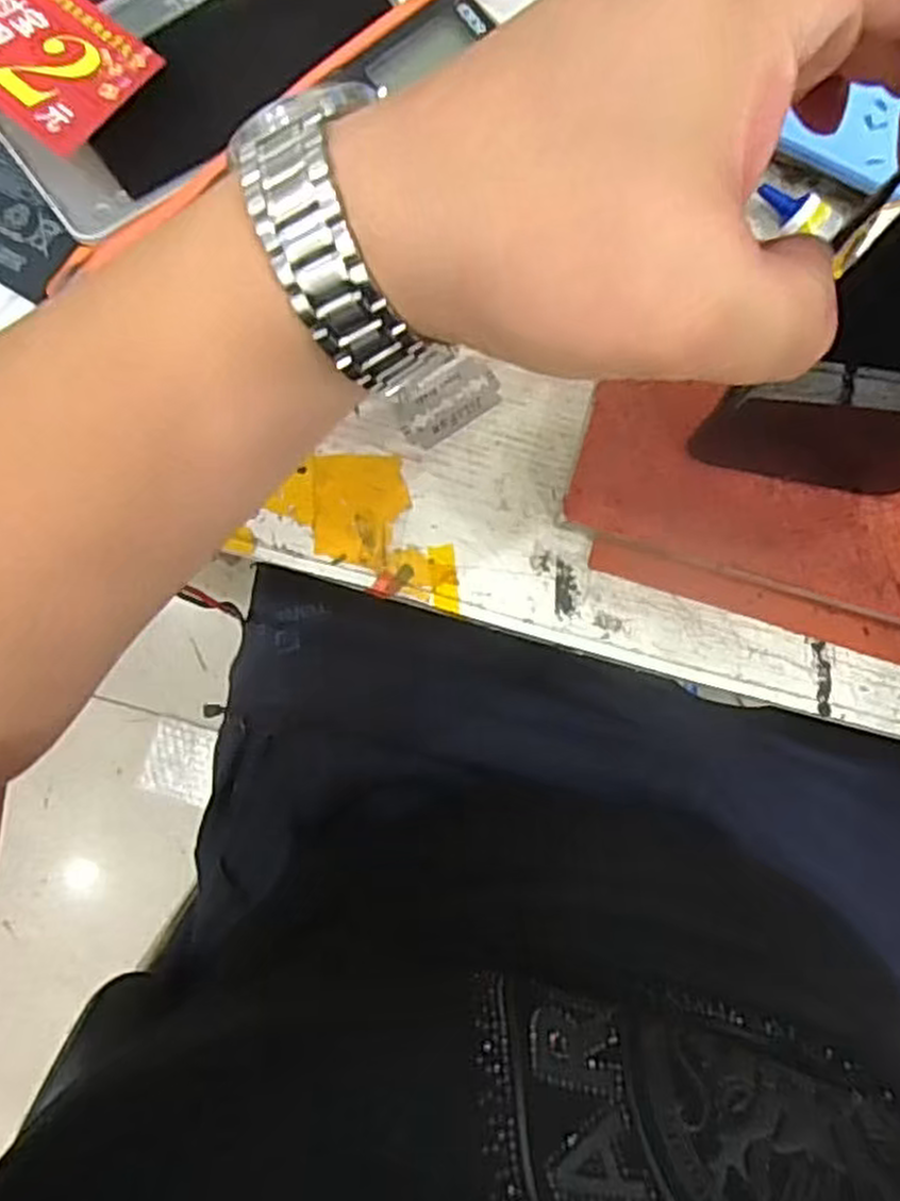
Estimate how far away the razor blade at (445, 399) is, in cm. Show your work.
Opposite edges: (398, 428), (489, 365)
Real size ≈ 4.3 cm
Apparent size = √((489 − 398)² + (428 − 365)²) = 111 px
Focal length ≈ 830 px
Depth = focal length × real size / apparent size = 830 × 4.3 / 111 = 32.2 cm
